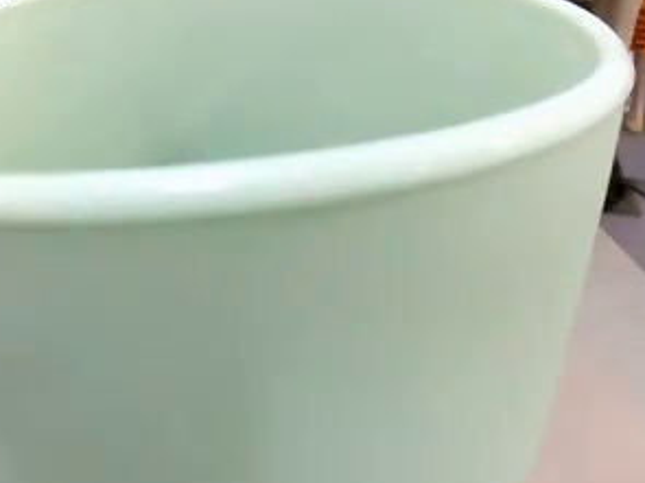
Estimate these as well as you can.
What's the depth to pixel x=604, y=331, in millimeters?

Looks like 1936 millimetres.

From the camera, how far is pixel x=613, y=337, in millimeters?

1907 millimetres.

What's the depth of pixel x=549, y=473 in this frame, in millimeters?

Roughly 510 millimetres from the viewpoint.

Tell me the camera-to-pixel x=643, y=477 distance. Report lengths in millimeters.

Close to 504 millimetres.

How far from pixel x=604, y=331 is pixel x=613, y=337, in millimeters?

My estimate is 35 millimetres.

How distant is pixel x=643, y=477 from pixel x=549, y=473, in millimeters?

Approximately 69 millimetres.

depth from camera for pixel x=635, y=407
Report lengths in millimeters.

Roughly 559 millimetres.

